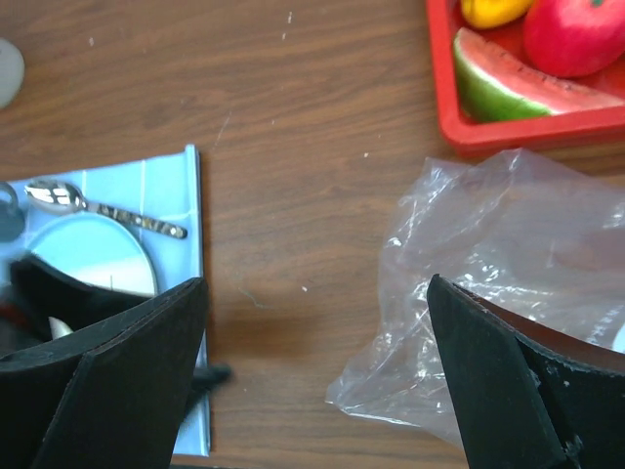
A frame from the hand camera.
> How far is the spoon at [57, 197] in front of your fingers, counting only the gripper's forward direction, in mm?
228 millimeters
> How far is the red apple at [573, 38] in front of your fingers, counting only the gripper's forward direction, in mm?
203 millimeters
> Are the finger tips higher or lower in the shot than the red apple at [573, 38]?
lower
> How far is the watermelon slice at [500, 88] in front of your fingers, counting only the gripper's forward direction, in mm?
196 millimeters
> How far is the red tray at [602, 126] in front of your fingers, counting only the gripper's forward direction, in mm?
131 millimeters
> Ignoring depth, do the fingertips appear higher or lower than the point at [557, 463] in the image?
higher
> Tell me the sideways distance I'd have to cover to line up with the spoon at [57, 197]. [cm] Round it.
left 30 centimeters
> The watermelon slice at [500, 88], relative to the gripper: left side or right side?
right
